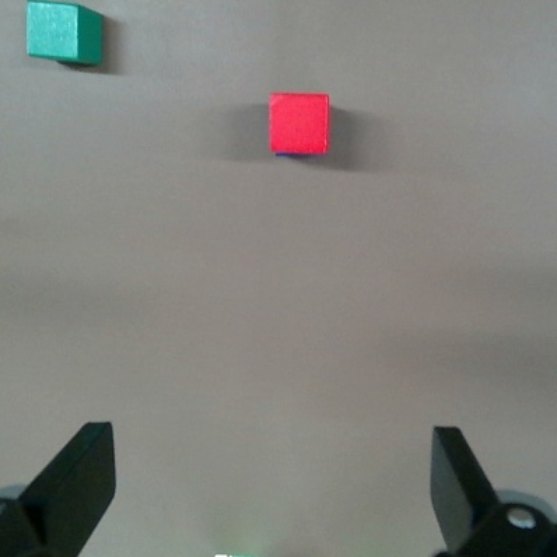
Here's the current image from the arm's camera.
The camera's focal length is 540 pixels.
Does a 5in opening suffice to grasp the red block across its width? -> yes
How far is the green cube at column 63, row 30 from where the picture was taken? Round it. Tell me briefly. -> 19in, roughly.
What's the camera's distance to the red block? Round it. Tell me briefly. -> The red block sits about 18in away.
